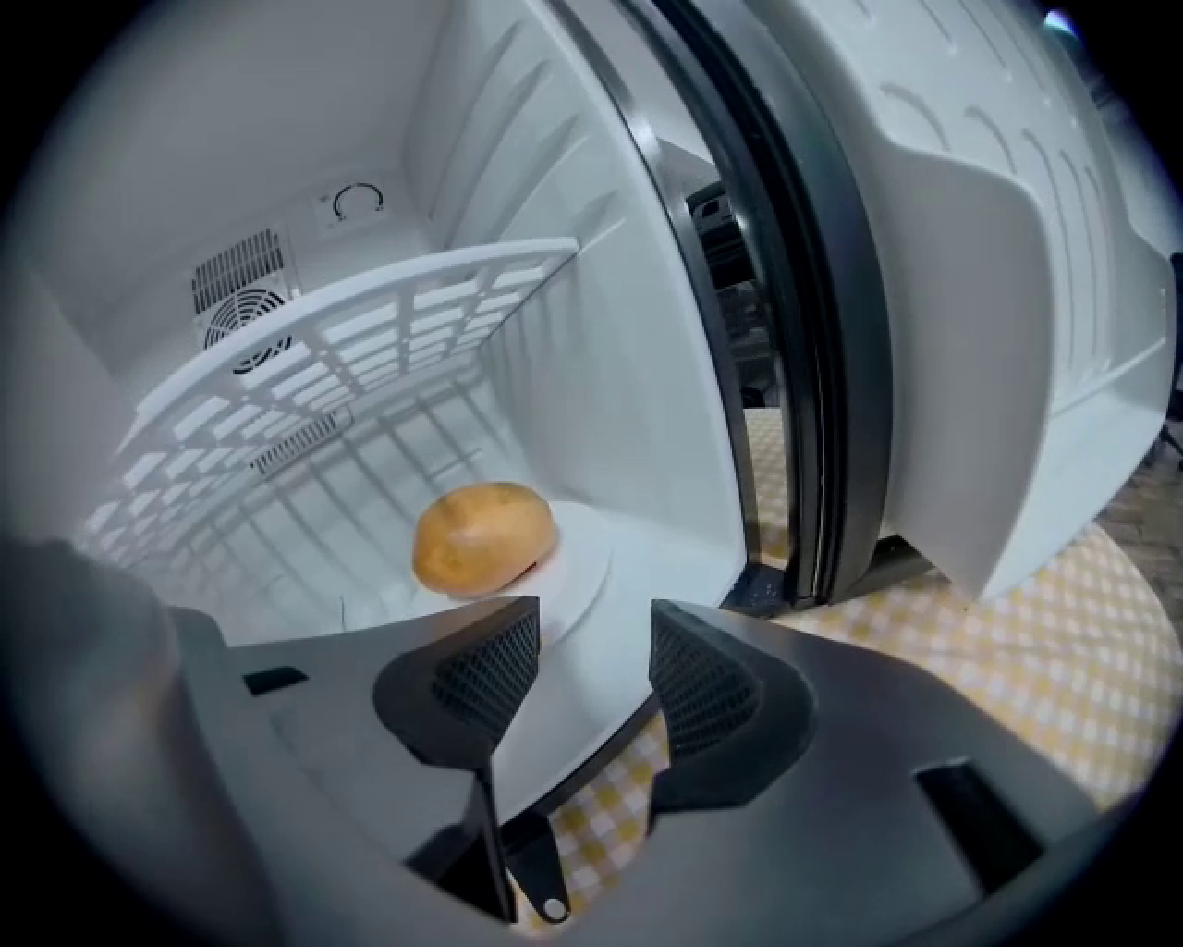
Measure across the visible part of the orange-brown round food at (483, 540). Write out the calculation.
Physical size ~ 9.1 cm
Opposite edges: (414, 540), (555, 540)
Apparent size = 555 - 414 = 141 px
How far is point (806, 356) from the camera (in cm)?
7.8
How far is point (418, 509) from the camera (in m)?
0.227
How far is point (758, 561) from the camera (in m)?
0.160
